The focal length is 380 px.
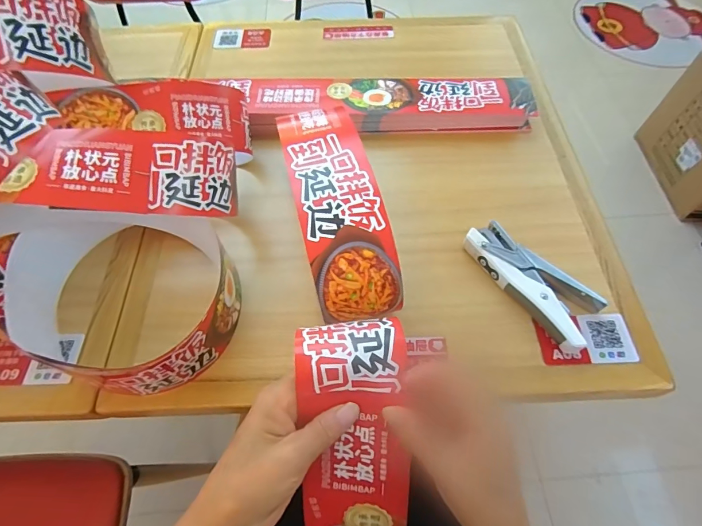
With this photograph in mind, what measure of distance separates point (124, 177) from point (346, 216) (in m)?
0.209

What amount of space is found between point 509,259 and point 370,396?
0.257 meters

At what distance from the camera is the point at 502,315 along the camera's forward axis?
43.9cm

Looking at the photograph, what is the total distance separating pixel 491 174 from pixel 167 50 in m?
0.596

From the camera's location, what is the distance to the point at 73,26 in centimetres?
37.5

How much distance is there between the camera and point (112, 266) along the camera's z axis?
473 millimetres

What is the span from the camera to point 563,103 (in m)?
1.988

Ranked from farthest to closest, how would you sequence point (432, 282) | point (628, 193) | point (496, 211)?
point (628, 193), point (496, 211), point (432, 282)

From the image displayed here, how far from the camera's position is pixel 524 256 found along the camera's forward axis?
1.452 ft

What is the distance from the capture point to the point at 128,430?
1052mm

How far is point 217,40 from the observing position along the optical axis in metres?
0.696

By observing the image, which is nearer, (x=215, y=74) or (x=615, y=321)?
(x=615, y=321)

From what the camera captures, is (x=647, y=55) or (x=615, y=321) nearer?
(x=615, y=321)

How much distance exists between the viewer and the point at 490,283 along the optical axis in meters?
0.456

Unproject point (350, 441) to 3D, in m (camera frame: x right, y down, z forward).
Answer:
(0.000, 0.131, 0.281)

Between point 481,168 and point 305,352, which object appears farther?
point 481,168

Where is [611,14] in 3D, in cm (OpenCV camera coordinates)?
(133.8, -127.6, 197.0)

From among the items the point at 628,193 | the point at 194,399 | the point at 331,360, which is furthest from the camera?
the point at 628,193

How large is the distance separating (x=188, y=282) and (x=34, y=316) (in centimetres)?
15.2

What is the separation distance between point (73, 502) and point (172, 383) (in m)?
0.473

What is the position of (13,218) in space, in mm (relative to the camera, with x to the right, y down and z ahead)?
(-335, -44, 381)

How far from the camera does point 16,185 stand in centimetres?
33.5

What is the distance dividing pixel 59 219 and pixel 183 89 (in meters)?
0.203
